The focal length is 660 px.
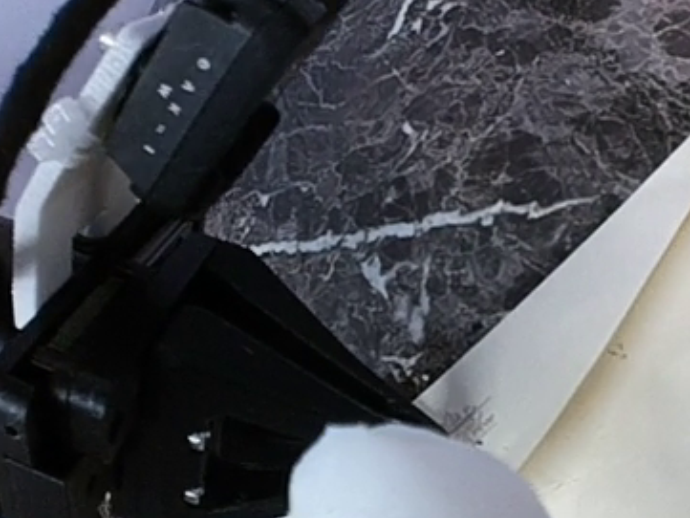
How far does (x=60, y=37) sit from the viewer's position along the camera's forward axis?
0.089 metres

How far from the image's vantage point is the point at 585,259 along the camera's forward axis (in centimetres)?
16.7

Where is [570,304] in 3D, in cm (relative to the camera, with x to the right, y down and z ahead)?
(6.0, 1.2, 16.7)

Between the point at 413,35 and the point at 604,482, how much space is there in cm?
18.5

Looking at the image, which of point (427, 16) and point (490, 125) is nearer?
point (490, 125)

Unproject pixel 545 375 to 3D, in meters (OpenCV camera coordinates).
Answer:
(0.053, 0.031, 0.167)

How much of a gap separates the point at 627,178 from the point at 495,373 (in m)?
0.066

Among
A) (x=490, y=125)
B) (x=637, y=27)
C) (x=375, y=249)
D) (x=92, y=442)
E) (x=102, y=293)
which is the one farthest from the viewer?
(x=375, y=249)

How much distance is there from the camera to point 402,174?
0.773 feet

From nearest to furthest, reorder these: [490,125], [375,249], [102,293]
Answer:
[102,293] → [490,125] → [375,249]

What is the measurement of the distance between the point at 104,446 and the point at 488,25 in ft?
0.608

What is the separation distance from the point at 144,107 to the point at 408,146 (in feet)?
0.450

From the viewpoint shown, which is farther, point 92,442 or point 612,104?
point 612,104

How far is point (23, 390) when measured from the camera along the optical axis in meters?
0.116

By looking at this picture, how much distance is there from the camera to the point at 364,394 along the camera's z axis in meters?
0.161

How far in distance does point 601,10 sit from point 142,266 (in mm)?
153

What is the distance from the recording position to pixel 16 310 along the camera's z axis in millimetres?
136

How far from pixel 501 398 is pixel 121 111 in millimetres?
124

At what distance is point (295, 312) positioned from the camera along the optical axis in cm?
16.6

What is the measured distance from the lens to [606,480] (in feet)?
0.476

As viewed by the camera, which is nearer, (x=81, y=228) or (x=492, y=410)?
(x=81, y=228)

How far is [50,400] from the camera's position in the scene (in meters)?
0.120

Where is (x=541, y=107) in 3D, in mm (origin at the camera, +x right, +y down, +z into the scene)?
(60, -47, 192)
